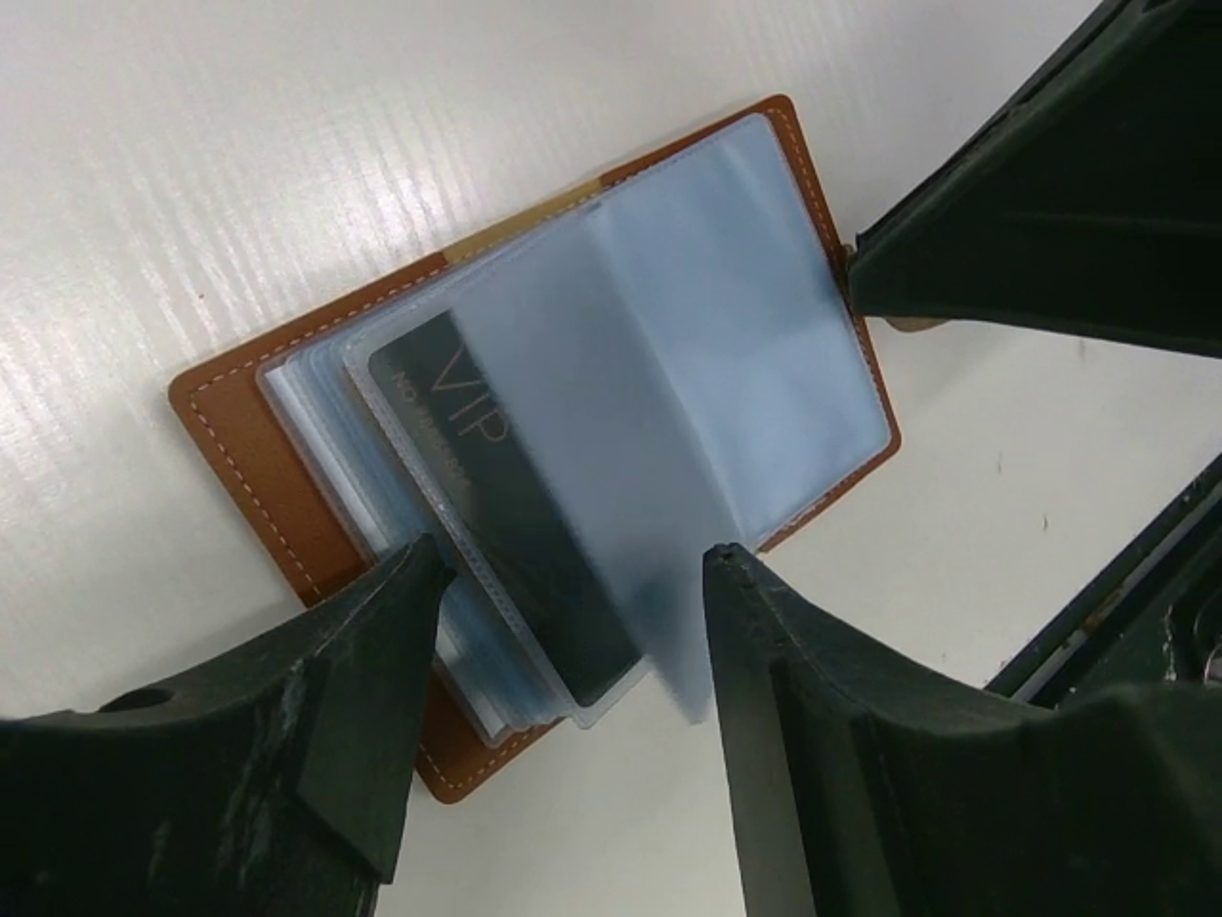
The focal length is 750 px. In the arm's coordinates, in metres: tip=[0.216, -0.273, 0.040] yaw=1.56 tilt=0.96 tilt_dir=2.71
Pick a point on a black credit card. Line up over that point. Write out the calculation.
Black credit card: pixel (426, 373)
Where the gripper would land: (569, 557)
Error right in the image ≈ -0.029 m
Error up in the image ≈ 0.037 m
Image right, in the arm's axes = (cos(yaw), sin(yaw)) = (cos(1.56), sin(1.56)) = (0.011, 1.000)
Image up, in the arm's axes = (-sin(yaw), cos(yaw)) = (-1.000, 0.011)
Move = error right × image right + error up × image up = -0.029 × (0.011, 1.000) + 0.037 × (-1.000, 0.011) = (-0.037, -0.029) m
Target = tip + move = (0.216, -0.273) + (-0.037, -0.029) = (0.179, -0.302) m
Length of the move = √((-0.037)² + (-0.029)²) = 0.047 m
Already lined up (within 0.02 m)? 0.047 ≥ 0.02, so no
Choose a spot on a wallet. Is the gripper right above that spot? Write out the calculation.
Wallet: pixel (684, 277)
Where the gripper would land: (569, 557)
Error right in the image ≈ 0.030 m
Error up in the image ≈ 0.060 m
Image right, in the arm's axes = (cos(yaw), sin(yaw)) = (cos(1.56), sin(1.56)) = (0.011, 1.000)
Image up, in the arm's axes = (-sin(yaw), cos(yaw)) = (-1.000, 0.011)
Move = error right × image right + error up × image up = 0.030 × (0.011, 1.000) + 0.060 × (-1.000, 0.011) = (-0.060, 0.031) m
Target = tip + move = (0.216, -0.273) + (-0.060, 0.031) = (0.156, -0.242) m
Length of the move = √((-0.060)² + 0.031²) = 0.068 m
Lined up (within 0.02 m)? 0.068 ≥ 0.02, so no
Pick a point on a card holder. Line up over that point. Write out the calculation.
Card holder: pixel (218, 400)
Where the gripper would land: (569, 557)
Error right in the image ≈ -0.064 m
Error up in the image ≈ 0.031 m
Image right, in the arm's axes = (cos(yaw), sin(yaw)) = (cos(1.56), sin(1.56)) = (0.011, 1.000)
Image up, in the arm's axes = (-sin(yaw), cos(yaw)) = (-1.000, 0.011)
Move = error right × image right + error up × image up = -0.064 × (0.011, 1.000) + 0.031 × (-1.000, 0.011) = (-0.032, -0.064) m
Target = tip + move = (0.216, -0.273) + (-0.032, -0.064) = (0.184, -0.337) m
Length of the move = √((-0.032)² + (-0.064)²) = 0.072 m
Already lined up (within 0.02 m)? 0.072 ≥ 0.02, so no
